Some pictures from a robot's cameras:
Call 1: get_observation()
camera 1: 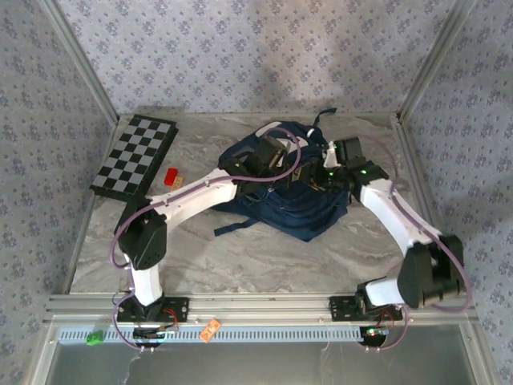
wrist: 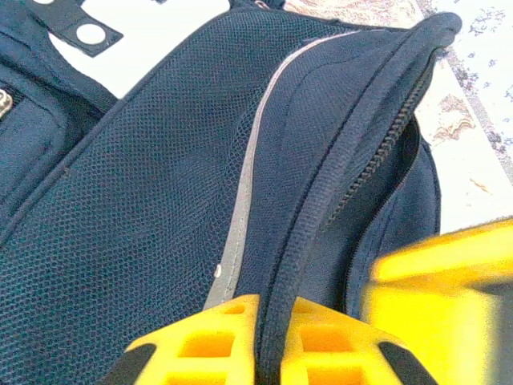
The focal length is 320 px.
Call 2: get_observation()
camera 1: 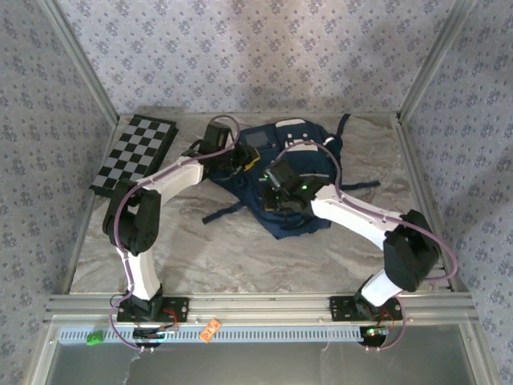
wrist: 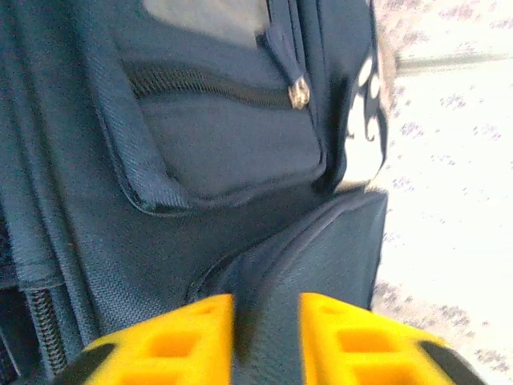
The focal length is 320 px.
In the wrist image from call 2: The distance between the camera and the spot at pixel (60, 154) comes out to 84 millimetres.
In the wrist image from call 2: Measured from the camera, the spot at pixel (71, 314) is 87 millimetres away.
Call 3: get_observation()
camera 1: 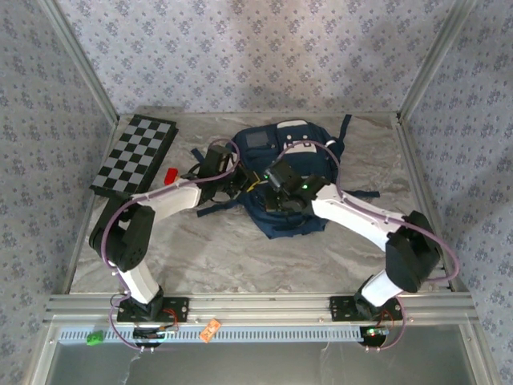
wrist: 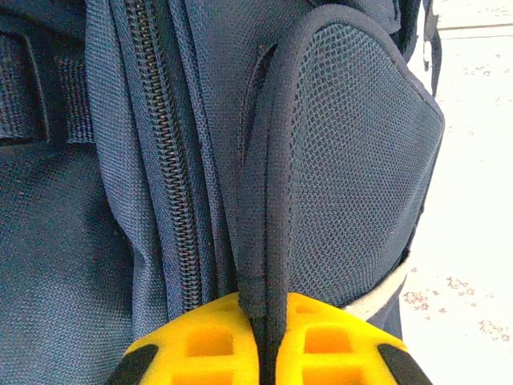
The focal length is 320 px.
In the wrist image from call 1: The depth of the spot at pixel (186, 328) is 71 millimetres.
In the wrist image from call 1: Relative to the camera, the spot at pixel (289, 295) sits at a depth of 63 millimetres.
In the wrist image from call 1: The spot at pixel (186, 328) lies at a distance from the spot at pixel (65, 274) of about 71 millimetres.
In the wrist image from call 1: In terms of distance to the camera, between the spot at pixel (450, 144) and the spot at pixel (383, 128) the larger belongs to the spot at pixel (450, 144).
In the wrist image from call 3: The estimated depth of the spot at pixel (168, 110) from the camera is 81 millimetres.
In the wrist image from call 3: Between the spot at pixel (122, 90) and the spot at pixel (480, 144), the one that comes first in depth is the spot at pixel (122, 90).
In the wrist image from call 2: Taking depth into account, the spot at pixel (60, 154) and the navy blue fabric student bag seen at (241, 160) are 66 millimetres apart.
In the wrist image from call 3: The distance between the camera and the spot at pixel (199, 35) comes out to 79 millimetres.
